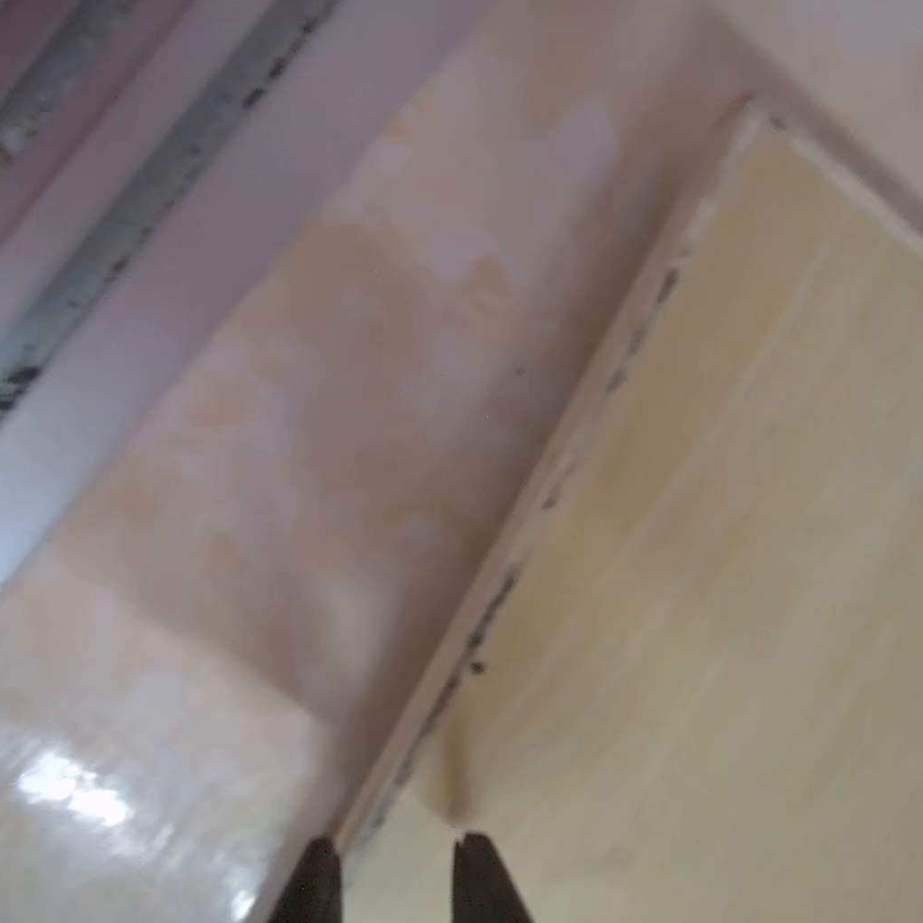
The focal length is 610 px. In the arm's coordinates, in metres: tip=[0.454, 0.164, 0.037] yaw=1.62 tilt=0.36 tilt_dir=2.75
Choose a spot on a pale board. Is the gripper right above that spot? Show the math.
Pale board: at (841, 735)
Going straight down, the gripper lands at: (383, 830)
Gap right in the picture ~ 0.086 m
Gap up in the picture ~ 0.012 m
Picture right, in the arm's axes = (cos(yaw), sin(yaw)) = (cos(1.62), sin(1.62)) = (-0.049, 0.999)
Picture up, in the arm's axes = (-sin(yaw), cos(yaw)) = (-0.999, -0.049)
Move = gap right * picture right + gap up * picture up = 0.086 * (-0.049, 0.999) + 0.012 * (-0.999, -0.049) = (-0.016, 0.085) m
Target = tip + move = (0.454, 0.164) + (-0.016, 0.085) = (0.438, 0.249) m
Length of the move = sqrt((-0.016)**2 + 0.085**2) = 0.086 m
Lined up (within 0.02 m)? 0.086 >= 0.02, so no
